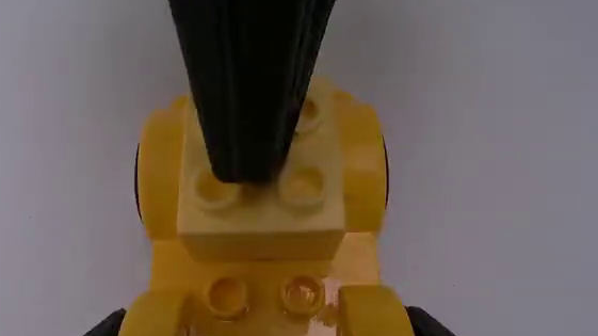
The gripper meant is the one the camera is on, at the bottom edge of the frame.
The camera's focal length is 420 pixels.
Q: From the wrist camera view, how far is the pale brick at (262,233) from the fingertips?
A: About 3.0 cm
